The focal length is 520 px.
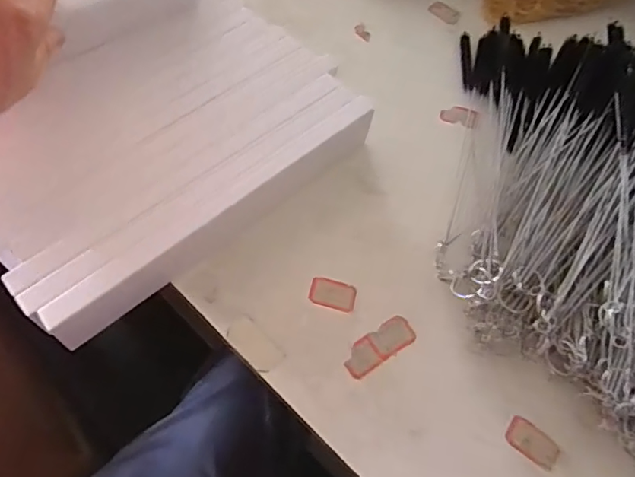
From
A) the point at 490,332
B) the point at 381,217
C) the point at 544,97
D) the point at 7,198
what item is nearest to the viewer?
the point at 7,198

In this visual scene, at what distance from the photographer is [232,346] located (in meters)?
0.402

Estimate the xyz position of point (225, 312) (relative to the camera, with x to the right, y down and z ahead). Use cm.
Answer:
(-7.3, 5.7, 40.9)

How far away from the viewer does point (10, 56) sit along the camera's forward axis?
317 millimetres

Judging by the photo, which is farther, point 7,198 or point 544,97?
point 544,97

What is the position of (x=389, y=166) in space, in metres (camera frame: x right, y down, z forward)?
(0.067, -0.068, 0.494)

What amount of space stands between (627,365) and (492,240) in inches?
4.91

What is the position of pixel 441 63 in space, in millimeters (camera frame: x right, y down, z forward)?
(129, -184, 551)

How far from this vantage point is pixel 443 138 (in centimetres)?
51.1

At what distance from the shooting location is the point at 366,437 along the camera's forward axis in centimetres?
38.9

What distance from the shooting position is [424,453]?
0.391m

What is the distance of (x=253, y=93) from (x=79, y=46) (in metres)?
0.153

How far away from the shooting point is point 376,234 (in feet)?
1.505

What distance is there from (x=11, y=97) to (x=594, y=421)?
462 millimetres

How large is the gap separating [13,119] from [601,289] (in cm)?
47.2

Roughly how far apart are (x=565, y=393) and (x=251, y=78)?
1.154 feet

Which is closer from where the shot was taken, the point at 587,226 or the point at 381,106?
the point at 587,226

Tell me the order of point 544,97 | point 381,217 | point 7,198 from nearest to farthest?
point 7,198
point 381,217
point 544,97

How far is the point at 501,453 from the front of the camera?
398mm

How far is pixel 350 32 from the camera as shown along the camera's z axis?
55.9 cm

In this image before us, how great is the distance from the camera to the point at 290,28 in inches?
21.61

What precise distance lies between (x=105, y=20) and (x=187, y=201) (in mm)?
182
